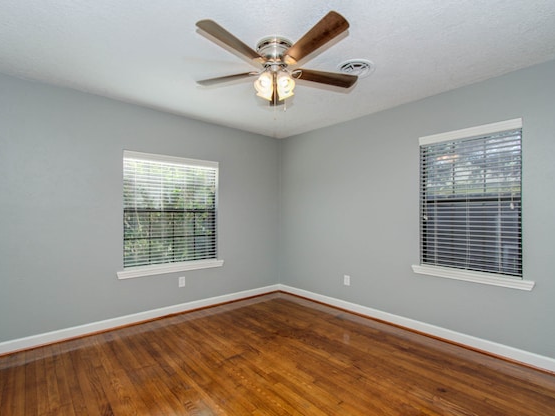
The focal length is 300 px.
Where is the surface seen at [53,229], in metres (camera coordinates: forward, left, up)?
(2.85, 2.21, -0.21)

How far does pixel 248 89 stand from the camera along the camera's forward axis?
3.01 m

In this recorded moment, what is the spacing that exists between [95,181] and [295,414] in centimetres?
288

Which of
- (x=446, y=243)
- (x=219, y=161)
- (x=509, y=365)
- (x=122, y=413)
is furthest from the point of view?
(x=219, y=161)

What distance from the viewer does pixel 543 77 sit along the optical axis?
2597 millimetres

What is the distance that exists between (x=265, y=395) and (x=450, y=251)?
2.31m

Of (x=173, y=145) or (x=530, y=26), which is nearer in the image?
(x=530, y=26)

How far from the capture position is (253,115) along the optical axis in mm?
3814

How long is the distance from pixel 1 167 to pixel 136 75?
148 centimetres

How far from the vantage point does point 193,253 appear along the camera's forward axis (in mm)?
3974

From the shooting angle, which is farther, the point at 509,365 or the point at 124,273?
the point at 124,273

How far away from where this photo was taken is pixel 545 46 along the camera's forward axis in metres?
2.33

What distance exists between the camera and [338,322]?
355cm

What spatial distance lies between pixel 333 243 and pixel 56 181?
10.9ft

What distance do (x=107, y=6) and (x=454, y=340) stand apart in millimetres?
3967

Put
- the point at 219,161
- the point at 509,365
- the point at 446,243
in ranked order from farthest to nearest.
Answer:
1. the point at 219,161
2. the point at 446,243
3. the point at 509,365

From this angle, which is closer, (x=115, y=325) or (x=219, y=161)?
(x=115, y=325)

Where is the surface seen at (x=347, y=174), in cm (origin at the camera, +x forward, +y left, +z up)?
(403, -93, 45)

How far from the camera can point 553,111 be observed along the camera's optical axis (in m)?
2.56

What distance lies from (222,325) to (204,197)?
1698 millimetres

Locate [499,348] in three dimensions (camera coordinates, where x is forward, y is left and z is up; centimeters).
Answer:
(277, -198, -126)

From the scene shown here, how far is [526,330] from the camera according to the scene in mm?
2646

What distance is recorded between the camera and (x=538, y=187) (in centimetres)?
261
